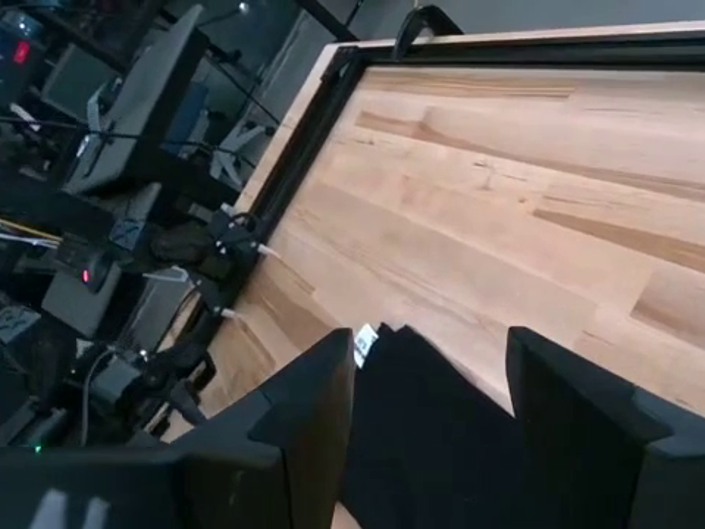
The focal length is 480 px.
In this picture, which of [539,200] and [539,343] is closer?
[539,343]

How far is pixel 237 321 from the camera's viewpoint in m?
0.713

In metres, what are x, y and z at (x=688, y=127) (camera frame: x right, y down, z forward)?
(0.239, -0.098, 0.321)

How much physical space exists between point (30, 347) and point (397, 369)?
39.2cm

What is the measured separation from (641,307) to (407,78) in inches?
17.52

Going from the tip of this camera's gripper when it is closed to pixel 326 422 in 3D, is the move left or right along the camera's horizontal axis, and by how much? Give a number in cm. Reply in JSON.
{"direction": "left", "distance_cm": 2.3}

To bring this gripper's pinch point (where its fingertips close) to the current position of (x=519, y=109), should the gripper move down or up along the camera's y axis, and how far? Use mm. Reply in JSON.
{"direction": "up", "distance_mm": 169}

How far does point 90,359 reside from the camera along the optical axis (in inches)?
21.76

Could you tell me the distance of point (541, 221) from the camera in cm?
38.4

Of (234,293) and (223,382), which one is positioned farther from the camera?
(234,293)

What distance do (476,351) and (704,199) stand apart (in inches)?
7.60

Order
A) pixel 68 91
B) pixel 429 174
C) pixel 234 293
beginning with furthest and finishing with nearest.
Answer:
pixel 68 91
pixel 234 293
pixel 429 174

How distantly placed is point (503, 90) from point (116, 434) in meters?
0.538

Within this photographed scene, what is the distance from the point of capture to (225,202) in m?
1.258

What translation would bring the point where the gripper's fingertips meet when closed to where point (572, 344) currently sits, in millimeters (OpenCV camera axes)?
(135, 38, 217)

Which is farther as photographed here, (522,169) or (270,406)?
(522,169)

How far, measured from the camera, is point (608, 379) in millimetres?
74

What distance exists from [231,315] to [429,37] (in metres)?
0.476

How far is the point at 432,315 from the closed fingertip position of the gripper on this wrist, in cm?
33.1

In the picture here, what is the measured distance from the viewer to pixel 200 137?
3537 mm

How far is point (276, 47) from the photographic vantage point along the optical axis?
3.620 meters

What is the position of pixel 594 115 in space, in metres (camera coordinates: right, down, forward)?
(0.203, -0.125, 0.385)

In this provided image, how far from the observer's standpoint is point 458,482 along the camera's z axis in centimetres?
33.6

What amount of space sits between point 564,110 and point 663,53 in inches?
3.35

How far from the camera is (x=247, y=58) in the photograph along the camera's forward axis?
3612 mm

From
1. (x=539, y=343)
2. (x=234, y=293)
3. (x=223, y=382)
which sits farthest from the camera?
(x=234, y=293)

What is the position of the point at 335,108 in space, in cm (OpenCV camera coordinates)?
(-2.4, -23.9, 73.6)
